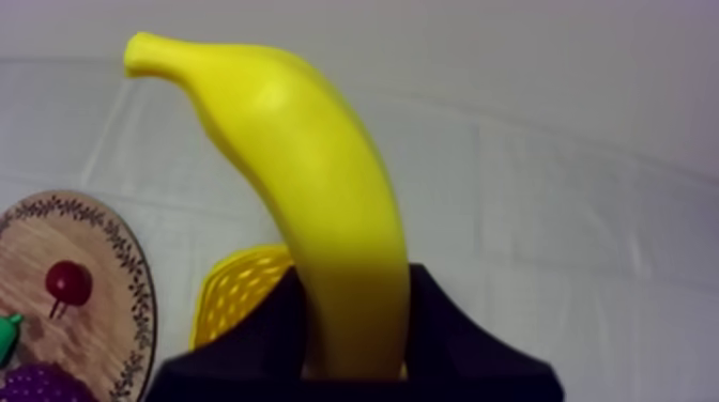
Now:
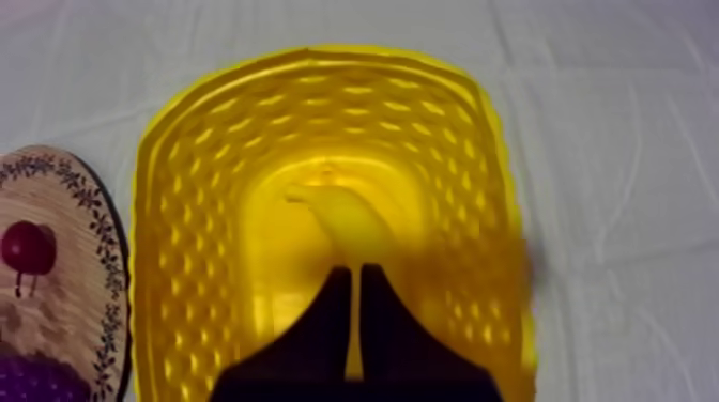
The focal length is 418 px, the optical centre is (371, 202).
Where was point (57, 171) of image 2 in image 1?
[105, 228]
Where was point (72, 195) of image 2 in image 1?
[116, 255]
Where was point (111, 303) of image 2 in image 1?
[137, 351]
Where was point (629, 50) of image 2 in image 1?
[579, 252]
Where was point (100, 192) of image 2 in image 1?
[142, 264]
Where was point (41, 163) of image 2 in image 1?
[90, 213]
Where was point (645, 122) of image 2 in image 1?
[570, 315]
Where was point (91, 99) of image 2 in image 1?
[143, 173]
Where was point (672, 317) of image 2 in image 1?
out of view
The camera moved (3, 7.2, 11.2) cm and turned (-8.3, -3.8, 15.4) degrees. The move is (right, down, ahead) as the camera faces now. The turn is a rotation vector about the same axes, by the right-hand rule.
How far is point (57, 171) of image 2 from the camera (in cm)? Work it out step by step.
In image 1: (105, 228)
Lens distortion: too large to triangulate
Estimated depth ≈ 29.5 cm
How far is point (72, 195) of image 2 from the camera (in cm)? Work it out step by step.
In image 1: (116, 255)
Lens distortion: too large to triangulate
Estimated depth ≈ 28.9 cm
